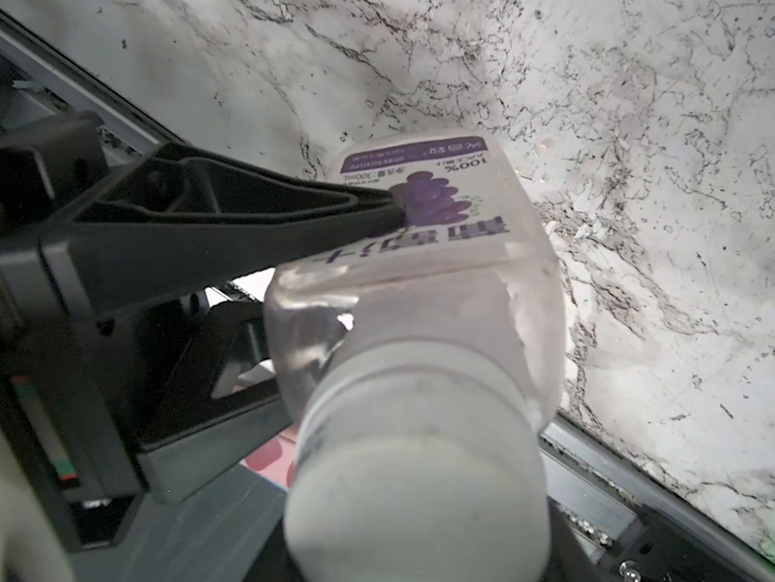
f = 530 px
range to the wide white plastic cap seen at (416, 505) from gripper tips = 3 cm
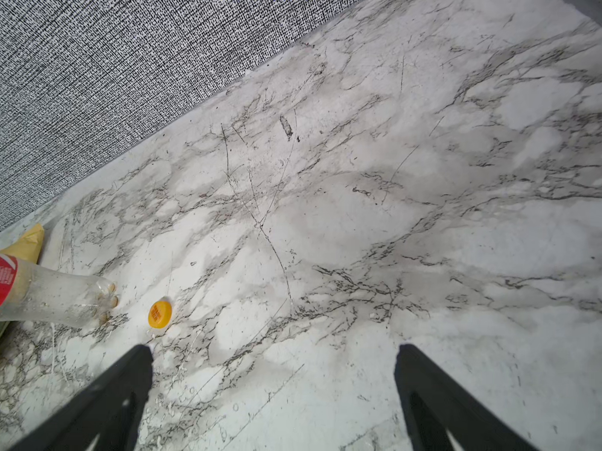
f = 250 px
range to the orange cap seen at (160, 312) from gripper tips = 25 cm
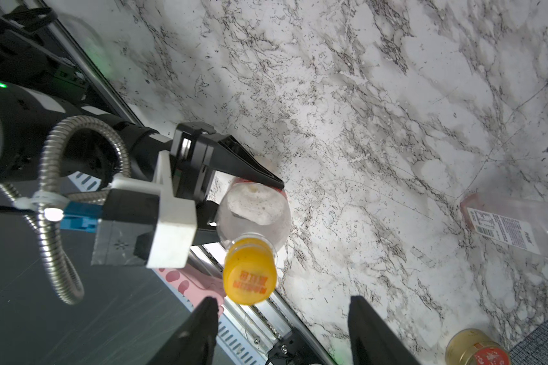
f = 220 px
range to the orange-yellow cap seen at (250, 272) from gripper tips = 3 cm
